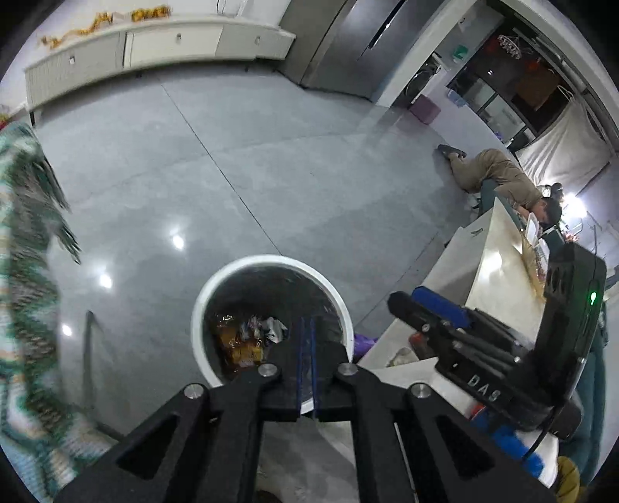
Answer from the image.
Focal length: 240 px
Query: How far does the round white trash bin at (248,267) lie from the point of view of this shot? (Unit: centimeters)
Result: 35.6 centimeters.
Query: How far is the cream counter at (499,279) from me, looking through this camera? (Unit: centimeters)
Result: 40.9 centimeters.
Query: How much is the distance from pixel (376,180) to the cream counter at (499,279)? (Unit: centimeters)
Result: 86.7 centimeters.
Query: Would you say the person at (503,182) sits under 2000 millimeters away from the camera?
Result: Yes.
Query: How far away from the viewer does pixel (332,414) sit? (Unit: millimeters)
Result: 67 millimeters.
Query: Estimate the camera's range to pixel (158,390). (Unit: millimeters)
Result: 400 millimeters.
